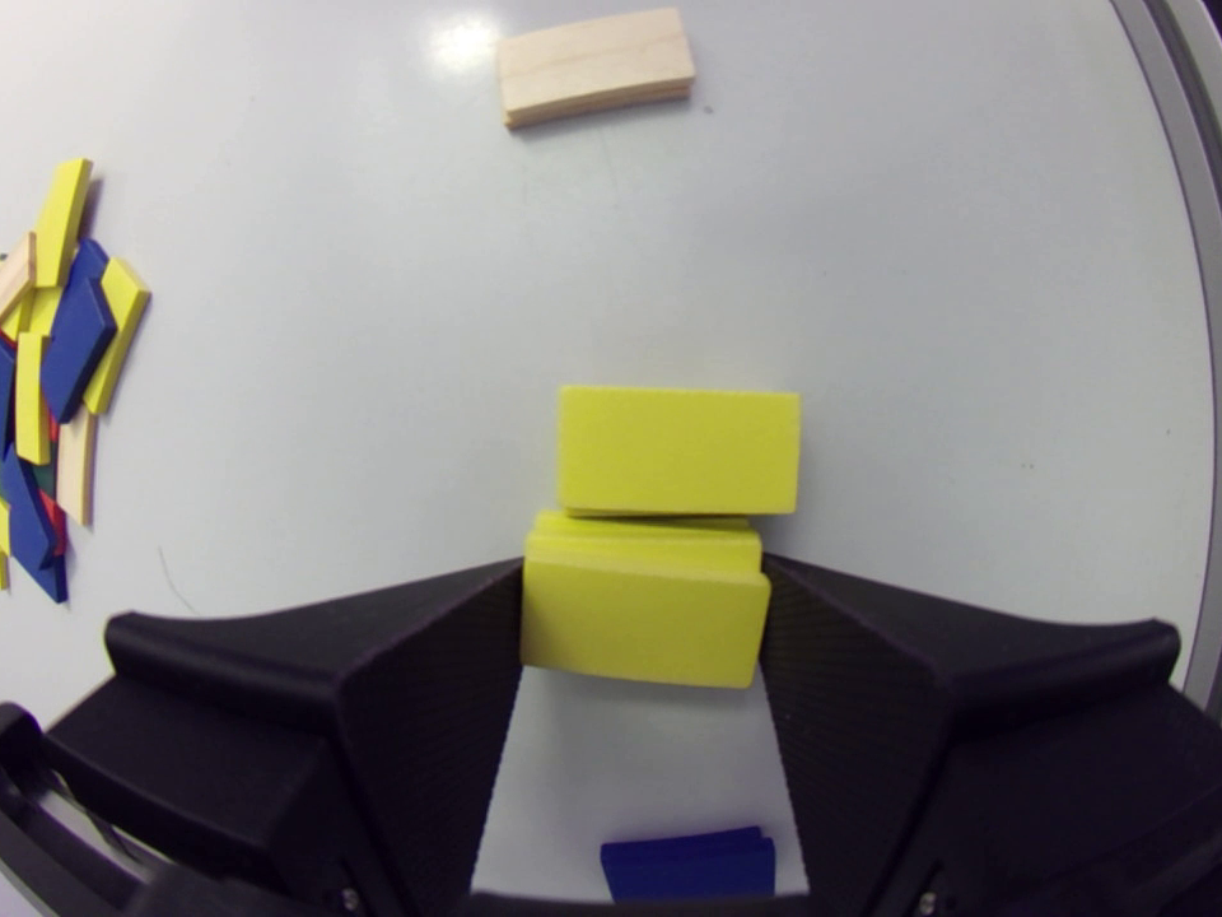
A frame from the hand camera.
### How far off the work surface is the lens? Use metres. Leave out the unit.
0.114

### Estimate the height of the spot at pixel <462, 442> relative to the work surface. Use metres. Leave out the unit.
0.000

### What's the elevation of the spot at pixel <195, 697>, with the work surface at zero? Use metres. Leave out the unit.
0.072

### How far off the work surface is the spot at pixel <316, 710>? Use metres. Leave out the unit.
0.073

